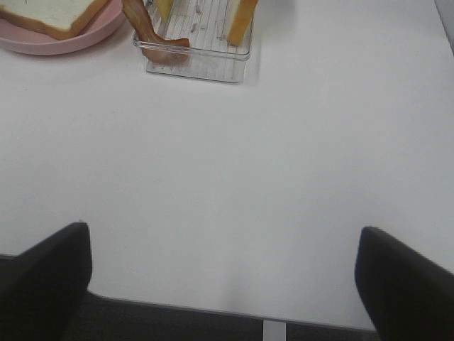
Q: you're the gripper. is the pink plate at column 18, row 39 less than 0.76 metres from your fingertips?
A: yes
